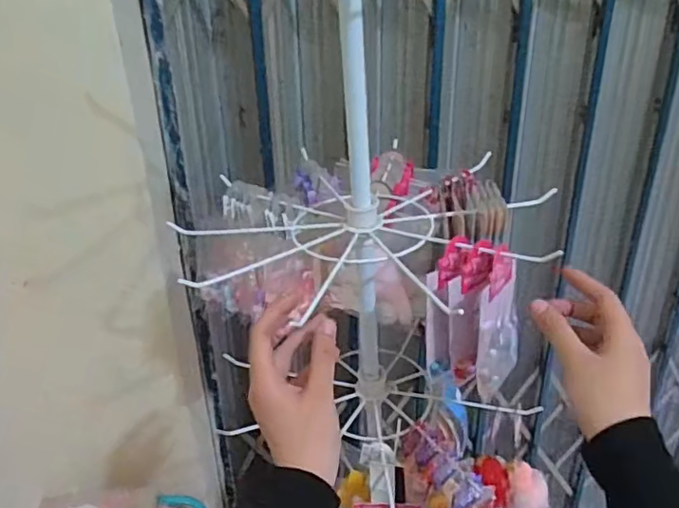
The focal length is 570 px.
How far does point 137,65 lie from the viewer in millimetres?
808

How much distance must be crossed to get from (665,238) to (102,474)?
1226 mm

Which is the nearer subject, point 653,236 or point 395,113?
point 395,113

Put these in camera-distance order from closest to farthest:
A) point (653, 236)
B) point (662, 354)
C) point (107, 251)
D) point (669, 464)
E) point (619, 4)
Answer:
point (669, 464) < point (107, 251) < point (619, 4) < point (653, 236) < point (662, 354)

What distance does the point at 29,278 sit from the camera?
837mm

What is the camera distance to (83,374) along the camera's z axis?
0.933m

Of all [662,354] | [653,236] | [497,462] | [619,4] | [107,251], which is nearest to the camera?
[497,462]

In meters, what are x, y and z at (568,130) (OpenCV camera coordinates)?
(0.428, -0.231, 1.072)

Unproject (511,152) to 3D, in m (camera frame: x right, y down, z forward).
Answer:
(0.305, -0.180, 1.016)

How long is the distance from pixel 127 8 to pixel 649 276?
115.5 centimetres

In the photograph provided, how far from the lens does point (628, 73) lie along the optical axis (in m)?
1.071

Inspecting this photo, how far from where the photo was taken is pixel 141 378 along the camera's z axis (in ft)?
3.151

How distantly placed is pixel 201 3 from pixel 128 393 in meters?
0.653

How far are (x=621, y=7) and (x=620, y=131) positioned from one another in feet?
0.739

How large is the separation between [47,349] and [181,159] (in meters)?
0.364

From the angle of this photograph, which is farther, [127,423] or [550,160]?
[550,160]

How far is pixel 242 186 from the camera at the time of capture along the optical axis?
2.136 feet

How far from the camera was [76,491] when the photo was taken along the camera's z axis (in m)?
1.008

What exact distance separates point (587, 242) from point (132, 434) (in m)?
0.982

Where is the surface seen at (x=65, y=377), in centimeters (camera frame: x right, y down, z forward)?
(-44.1, 19.8, 91.9)

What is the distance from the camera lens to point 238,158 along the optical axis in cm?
105.6

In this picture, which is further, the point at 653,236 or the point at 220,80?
the point at 653,236

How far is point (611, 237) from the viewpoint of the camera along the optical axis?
47.08 inches
